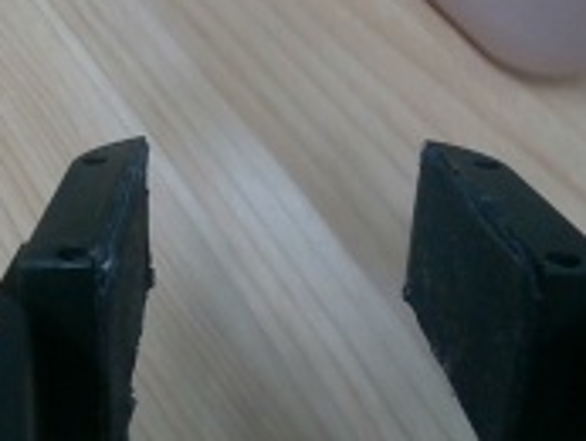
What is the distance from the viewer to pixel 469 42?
19.0 cm

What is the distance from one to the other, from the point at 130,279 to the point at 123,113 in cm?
8.8

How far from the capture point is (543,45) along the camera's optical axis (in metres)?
0.175

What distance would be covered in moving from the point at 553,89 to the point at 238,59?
3.05 inches

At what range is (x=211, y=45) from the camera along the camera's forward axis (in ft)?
0.587

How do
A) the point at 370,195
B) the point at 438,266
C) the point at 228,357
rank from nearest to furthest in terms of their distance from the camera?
the point at 438,266 < the point at 228,357 < the point at 370,195

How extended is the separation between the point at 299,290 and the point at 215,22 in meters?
0.073

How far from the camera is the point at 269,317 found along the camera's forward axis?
0.494 feet

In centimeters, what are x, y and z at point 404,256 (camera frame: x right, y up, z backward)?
(2.3, -0.7, -16.1)

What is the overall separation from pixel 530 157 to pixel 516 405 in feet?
0.346

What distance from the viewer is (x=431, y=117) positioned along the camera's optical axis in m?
0.178

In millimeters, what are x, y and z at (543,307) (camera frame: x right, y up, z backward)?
(24, -8, -77)

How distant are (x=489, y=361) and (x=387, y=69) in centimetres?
11.0

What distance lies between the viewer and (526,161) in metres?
0.176

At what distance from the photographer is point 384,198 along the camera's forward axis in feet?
0.546

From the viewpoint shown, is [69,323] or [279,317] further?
[279,317]

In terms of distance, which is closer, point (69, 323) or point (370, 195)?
point (69, 323)

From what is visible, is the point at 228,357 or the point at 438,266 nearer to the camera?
the point at 438,266

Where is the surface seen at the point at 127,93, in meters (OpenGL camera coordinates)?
(-0.039, 0.030, -0.170)

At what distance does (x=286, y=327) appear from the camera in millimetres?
150

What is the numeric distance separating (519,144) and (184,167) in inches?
3.09

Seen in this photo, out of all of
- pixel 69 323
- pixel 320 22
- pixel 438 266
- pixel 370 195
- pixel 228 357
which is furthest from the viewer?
pixel 320 22

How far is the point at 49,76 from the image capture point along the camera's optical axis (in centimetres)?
16.9
